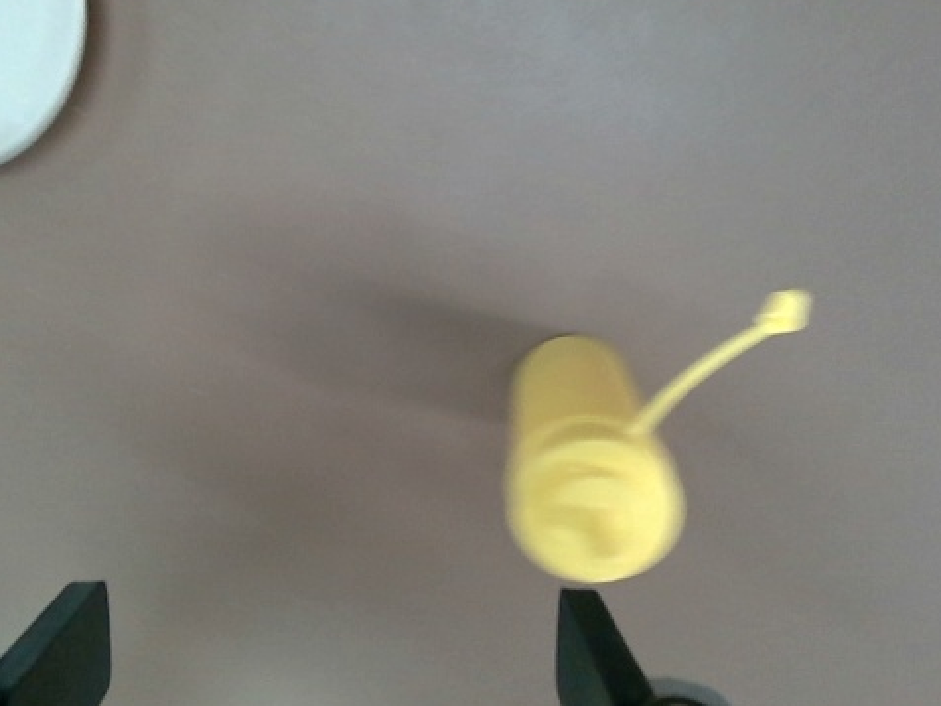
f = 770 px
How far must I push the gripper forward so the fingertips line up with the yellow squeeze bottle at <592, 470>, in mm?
124 mm forward.
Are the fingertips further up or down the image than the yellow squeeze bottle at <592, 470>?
The fingertips are further down in the image.
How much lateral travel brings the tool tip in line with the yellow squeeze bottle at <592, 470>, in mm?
88 mm to the right or so.
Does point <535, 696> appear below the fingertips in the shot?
Yes.
